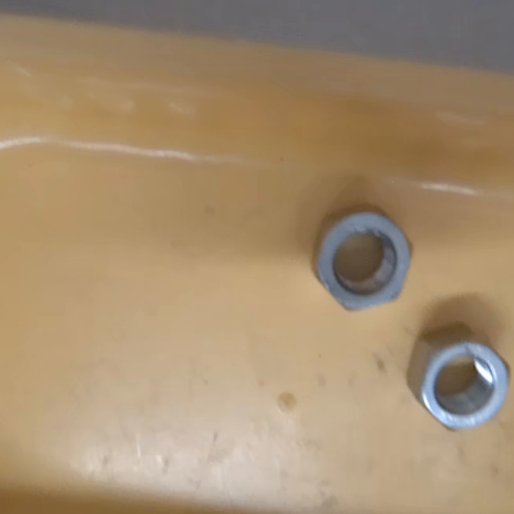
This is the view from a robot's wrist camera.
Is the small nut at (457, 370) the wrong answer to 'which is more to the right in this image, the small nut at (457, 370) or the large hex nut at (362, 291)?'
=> No
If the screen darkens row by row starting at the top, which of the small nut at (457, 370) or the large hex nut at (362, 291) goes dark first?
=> The large hex nut
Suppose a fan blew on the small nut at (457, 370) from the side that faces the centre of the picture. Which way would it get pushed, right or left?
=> Right
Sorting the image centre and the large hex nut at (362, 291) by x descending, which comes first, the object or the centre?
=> The object
